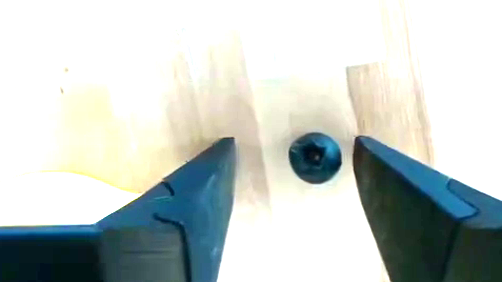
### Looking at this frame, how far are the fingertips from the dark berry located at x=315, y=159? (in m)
0.004

